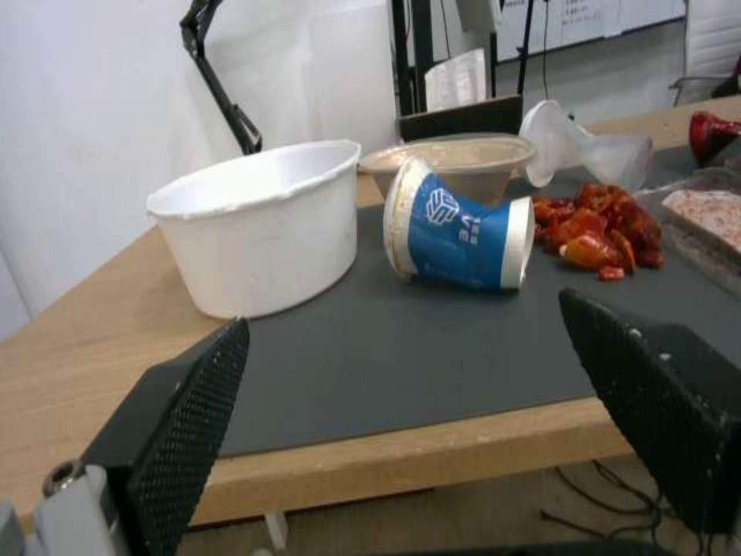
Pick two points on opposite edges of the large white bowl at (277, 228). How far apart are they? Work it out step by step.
Real size: about 17.9 cm
Endpoints: (175, 259), (355, 205)
Size in pixels = sqrt((355 - 175)^2 + (259 - 205)^2) = 188 px
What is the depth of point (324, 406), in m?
0.258
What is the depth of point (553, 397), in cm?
22.3
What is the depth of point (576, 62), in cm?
272.3
